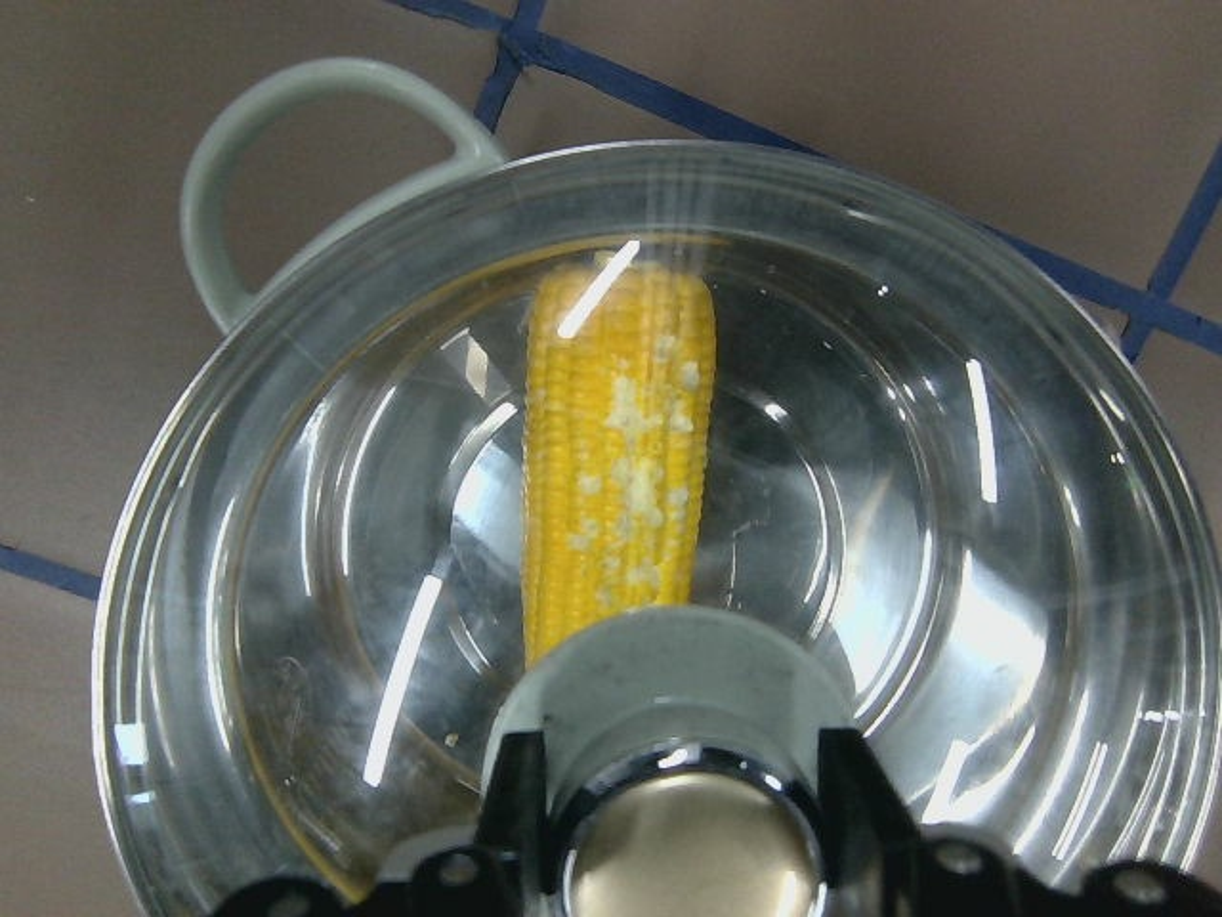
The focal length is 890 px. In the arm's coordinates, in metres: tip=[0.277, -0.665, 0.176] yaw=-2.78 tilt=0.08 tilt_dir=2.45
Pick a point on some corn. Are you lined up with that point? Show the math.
Corn: pixel (621, 348)
Spot straight below the gripper: (681, 781)
Gap right in the image ≈ -0.006 m
Gap up in the image ≈ 0.074 m
Image right, in the arm's axes = (cos(yaw), sin(yaw)) = (cos(-2.78), sin(-2.78)) = (-0.935, -0.354)
Image up, in the arm's axes = (-sin(yaw), cos(yaw)) = (0.354, -0.935)
Move = gap right × image right + gap up × image up = -0.006 × (-0.935, -0.354) + 0.074 × (0.354, -0.935) = (0.032, -0.067) m
New position = tip + move = (0.277, -0.665) + (0.032, -0.067) = (0.309, -0.732) m
Length of the move = √(0.032² + (-0.067)²) = 0.074 m
Lined up (within 0.02 m)? 0.074 ≥ 0.02, so no
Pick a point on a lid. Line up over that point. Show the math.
Lid: pixel (948, 495)
Spot straight below the gripper: (681, 781)
Gap right in the image ≈ 0.090 m
Gap up in the image ≈ 0.027 m
Image right, in the arm's axes = (cos(yaw), sin(yaw)) = (cos(-2.78), sin(-2.78)) = (-0.935, -0.354)
Image up, in the arm's axes = (-sin(yaw), cos(yaw)) = (0.354, -0.935)
Move = gap right × image right + gap up × image up = 0.090 × (-0.935, -0.354) + 0.027 × (0.354, -0.935) = (-0.075, -0.057) m
New position = tip + move = (0.277, -0.665) + (-0.075, -0.057) = (0.202, -0.722) m
Length of the move = √((-0.075)² + (-0.057)²) = 0.094 m
Lined up before the move (within 0.02 m)? 0.094 ≥ 0.02, so no
